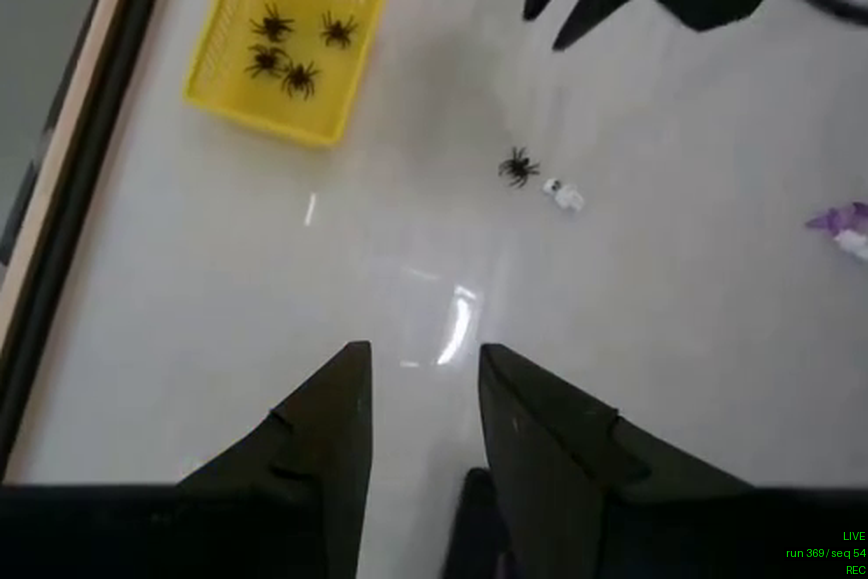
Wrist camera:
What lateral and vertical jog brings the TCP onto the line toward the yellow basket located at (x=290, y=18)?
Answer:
left by 8.1 centimetres / up by 8.8 centimetres
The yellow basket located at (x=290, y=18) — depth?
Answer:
roughly 45.0 centimetres
